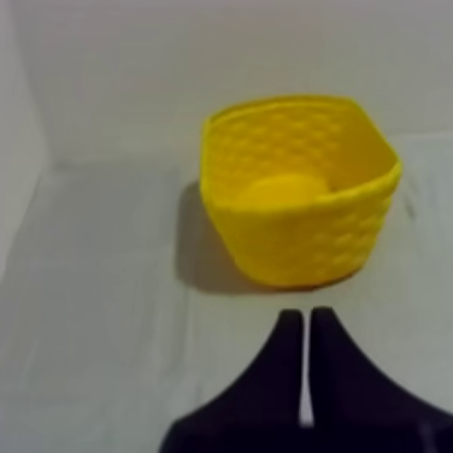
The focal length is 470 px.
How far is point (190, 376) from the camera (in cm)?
39.2
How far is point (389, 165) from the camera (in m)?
0.45
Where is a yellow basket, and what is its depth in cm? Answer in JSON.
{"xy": [298, 151], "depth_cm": 60.7}
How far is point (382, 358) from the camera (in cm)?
39.5
